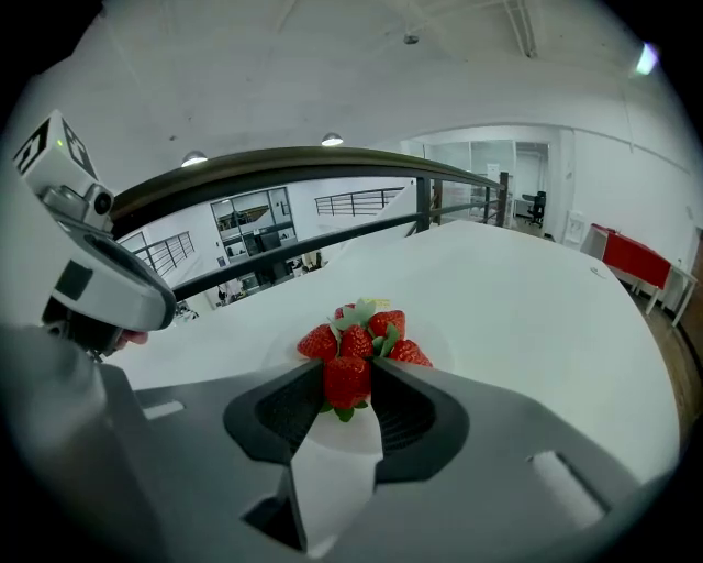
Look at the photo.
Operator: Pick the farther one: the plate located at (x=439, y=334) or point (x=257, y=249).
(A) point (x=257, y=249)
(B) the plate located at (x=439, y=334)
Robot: (A)
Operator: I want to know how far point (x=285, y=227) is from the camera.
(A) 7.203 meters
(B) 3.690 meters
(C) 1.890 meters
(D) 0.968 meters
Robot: (A)
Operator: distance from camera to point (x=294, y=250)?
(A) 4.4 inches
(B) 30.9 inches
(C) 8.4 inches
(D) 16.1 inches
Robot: (D)
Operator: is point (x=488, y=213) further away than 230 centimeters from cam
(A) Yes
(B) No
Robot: (B)
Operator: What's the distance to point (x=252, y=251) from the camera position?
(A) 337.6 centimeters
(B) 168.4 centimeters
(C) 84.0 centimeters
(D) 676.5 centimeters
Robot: (D)
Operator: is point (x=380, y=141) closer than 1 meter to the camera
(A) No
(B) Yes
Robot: (A)
